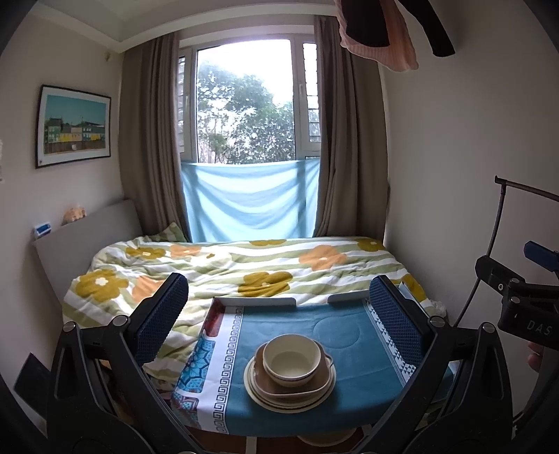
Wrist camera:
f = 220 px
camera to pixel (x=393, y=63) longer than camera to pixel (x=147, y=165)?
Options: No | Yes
No
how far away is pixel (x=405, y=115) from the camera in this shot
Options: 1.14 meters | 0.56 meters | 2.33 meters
1.14 meters
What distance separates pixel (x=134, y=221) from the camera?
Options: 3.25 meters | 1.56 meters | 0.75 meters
1.56 meters
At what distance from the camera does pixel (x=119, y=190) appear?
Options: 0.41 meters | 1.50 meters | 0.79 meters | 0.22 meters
1.50 meters
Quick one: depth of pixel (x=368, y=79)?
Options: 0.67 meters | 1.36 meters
1.36 meters
